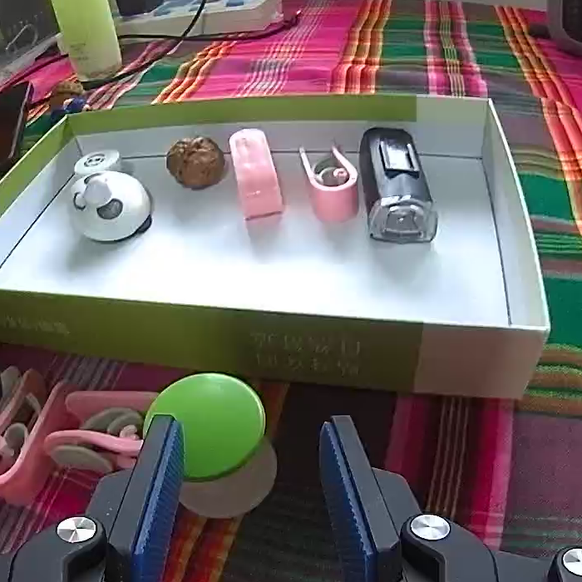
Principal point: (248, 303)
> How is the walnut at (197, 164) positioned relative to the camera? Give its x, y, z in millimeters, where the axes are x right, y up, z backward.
-24, 68, -242
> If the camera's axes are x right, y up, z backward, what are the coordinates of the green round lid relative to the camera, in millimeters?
-7, -29, -135
